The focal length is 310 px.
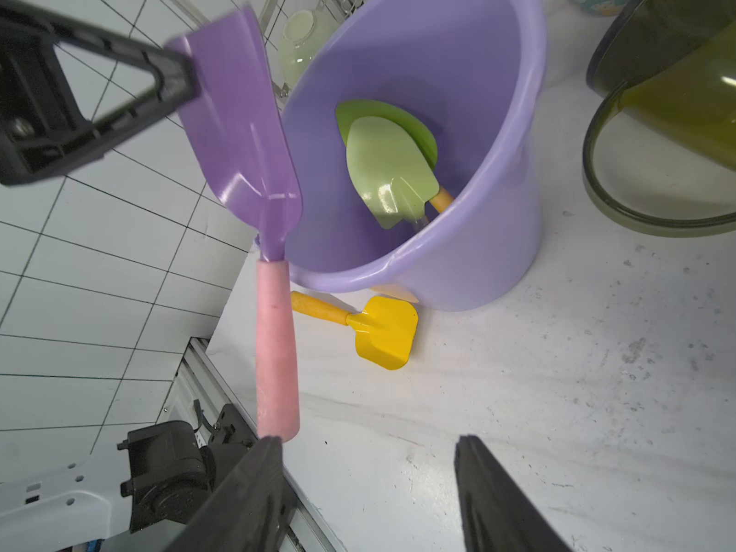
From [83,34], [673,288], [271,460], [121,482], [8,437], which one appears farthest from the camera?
[8,437]

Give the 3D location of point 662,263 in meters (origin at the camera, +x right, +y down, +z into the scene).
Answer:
(0.216, -0.008, 0.227)

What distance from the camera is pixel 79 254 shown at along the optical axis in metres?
0.468

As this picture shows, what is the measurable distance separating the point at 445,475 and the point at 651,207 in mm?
265

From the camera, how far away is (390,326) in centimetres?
34.1

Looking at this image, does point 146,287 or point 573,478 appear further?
point 146,287

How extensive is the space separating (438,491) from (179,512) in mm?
269

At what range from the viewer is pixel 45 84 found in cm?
11.8

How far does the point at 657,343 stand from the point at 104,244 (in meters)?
0.682

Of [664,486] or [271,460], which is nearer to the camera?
[271,460]

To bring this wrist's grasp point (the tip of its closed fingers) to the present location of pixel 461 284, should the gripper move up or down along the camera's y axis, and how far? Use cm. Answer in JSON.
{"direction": "up", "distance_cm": 4.5}

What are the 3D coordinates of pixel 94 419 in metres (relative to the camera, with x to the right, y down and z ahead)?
(-0.478, 0.234, 0.539)

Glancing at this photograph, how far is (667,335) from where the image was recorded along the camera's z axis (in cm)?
21.4

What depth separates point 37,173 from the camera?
0.123 metres

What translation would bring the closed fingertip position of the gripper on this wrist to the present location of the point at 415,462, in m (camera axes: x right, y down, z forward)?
(0.044, 0.115, 0.198)

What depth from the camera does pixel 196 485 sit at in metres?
0.333

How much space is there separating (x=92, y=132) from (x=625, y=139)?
36.3cm

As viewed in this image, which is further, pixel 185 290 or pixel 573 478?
pixel 185 290

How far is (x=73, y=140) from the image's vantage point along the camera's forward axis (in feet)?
0.412

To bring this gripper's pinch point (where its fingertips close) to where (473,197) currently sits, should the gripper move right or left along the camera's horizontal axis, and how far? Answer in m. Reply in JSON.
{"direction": "right", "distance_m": 0.045}

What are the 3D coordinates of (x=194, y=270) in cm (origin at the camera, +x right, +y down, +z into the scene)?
(-33.4, -1.0, 59.5)

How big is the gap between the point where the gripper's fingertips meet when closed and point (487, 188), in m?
0.106

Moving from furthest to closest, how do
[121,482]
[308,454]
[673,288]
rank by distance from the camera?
[308,454]
[121,482]
[673,288]

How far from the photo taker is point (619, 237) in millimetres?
247

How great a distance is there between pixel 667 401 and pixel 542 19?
0.760ft

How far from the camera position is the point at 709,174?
0.225 meters

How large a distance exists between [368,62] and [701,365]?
31.5 centimetres
